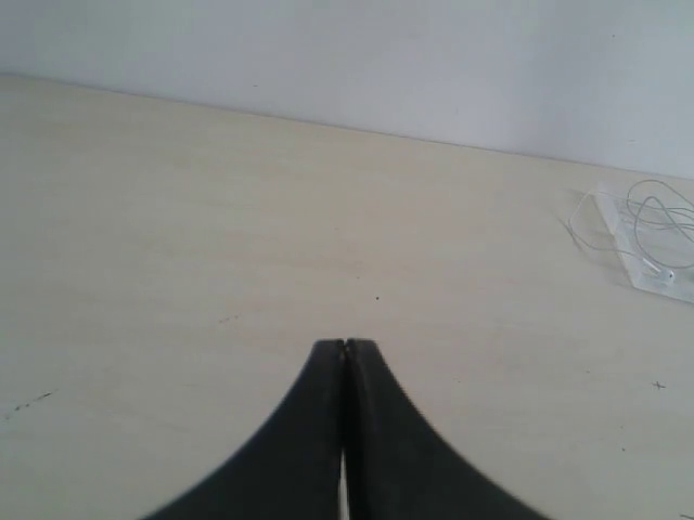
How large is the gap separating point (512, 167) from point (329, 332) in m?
0.41

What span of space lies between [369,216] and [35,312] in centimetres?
29.2

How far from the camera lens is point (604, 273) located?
516mm

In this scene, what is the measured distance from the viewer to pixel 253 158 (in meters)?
0.57

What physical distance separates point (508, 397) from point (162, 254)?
27.6 cm

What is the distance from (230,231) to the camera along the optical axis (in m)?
0.46

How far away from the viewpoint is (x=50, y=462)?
273 millimetres

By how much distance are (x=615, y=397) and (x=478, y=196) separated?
27.0 cm

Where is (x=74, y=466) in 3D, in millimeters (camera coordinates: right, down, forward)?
(-137, 117, 273)

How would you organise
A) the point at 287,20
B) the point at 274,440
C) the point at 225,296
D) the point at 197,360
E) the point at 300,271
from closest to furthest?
the point at 274,440 → the point at 197,360 → the point at 225,296 → the point at 300,271 → the point at 287,20

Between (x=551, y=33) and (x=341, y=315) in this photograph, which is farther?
(x=551, y=33)

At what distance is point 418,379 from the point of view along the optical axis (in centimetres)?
36.2

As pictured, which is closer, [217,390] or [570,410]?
[217,390]

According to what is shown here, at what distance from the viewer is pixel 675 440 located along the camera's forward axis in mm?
361

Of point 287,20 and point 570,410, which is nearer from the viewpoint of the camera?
point 570,410

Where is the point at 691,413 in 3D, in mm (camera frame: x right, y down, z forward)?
(247, 127, 385)

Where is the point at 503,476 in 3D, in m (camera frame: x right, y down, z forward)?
(0.093, 0.140, 0.314)

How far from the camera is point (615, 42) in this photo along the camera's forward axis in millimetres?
645

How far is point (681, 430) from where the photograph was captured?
0.37 meters

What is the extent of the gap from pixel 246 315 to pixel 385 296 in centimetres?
11.2

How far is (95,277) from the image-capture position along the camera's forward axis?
0.38 meters

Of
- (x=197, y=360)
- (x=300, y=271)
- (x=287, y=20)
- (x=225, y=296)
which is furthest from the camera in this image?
(x=287, y=20)

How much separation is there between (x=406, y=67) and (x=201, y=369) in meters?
0.45
